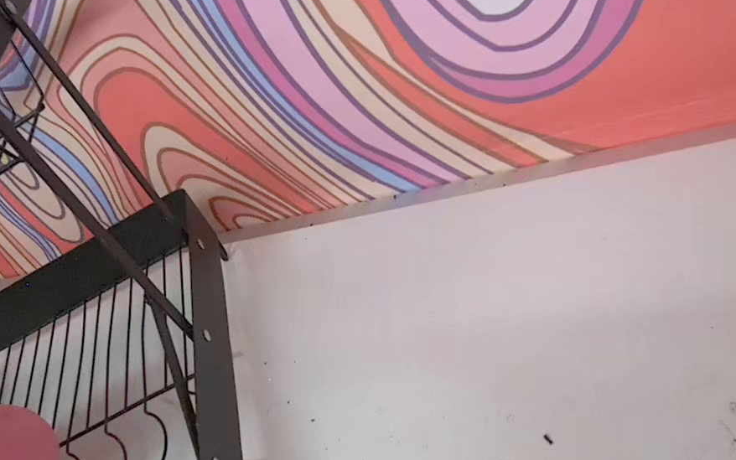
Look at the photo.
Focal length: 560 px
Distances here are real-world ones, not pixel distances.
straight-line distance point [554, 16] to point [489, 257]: 0.147 m
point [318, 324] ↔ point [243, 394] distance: 0.072 m
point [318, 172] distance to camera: 0.504 m
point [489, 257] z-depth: 0.395 m
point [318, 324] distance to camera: 0.409 m
